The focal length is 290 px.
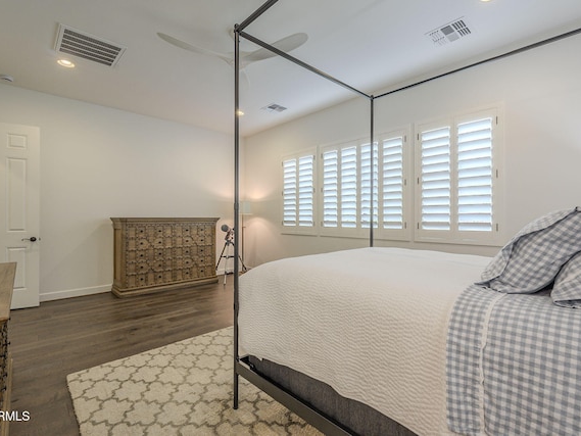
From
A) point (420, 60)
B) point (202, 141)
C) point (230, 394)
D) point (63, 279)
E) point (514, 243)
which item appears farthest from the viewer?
point (202, 141)

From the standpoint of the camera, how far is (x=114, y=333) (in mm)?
2844

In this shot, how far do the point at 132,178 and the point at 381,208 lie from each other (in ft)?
12.5

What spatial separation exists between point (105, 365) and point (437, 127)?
383cm

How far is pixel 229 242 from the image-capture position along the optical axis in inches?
205

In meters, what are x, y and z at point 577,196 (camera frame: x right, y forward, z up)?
(2.36, 2.46, 0.18)

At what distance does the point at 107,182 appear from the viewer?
4.35 metres

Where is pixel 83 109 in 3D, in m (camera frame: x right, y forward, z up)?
(-2.99, 4.12, 1.56)

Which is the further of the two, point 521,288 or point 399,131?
point 399,131

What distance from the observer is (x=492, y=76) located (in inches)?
113

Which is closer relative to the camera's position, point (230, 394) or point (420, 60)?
point (230, 394)

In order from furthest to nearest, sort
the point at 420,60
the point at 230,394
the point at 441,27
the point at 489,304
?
the point at 420,60, the point at 441,27, the point at 230,394, the point at 489,304

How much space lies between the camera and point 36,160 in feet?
11.9

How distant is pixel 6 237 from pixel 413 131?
499 cm

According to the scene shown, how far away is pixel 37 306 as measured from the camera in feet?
11.8

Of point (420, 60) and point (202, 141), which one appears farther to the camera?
point (202, 141)

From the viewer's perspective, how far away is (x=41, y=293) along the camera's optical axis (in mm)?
3800

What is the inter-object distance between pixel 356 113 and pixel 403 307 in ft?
11.3

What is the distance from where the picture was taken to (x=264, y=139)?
557 centimetres

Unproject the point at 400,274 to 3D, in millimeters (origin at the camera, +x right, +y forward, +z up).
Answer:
(534, 1430, -273)

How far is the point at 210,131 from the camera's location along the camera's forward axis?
217 inches

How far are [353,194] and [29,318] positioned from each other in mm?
4146

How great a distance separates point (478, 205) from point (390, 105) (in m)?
1.58
